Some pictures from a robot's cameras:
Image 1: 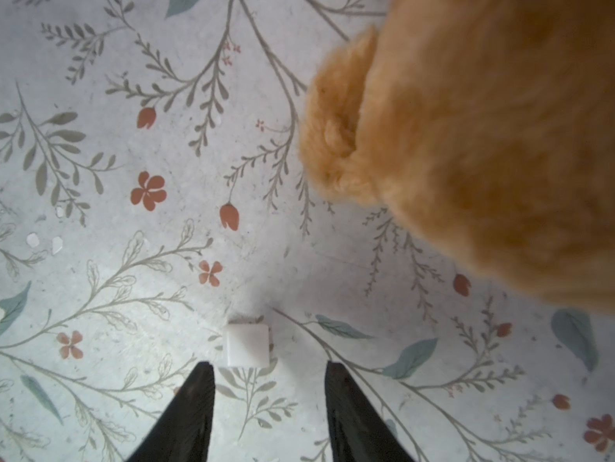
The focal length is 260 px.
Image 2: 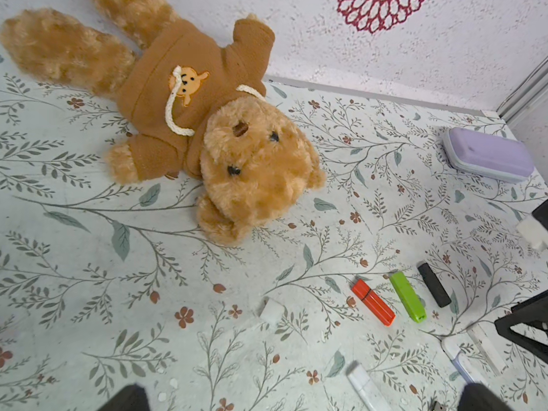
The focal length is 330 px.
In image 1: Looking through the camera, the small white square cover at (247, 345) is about 123 millimetres away.
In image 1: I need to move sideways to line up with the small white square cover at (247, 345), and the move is 11 millimetres to the left.
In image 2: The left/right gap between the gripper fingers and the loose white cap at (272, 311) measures 39 millimetres to the left.
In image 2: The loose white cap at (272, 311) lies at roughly 326 millimetres from the camera.
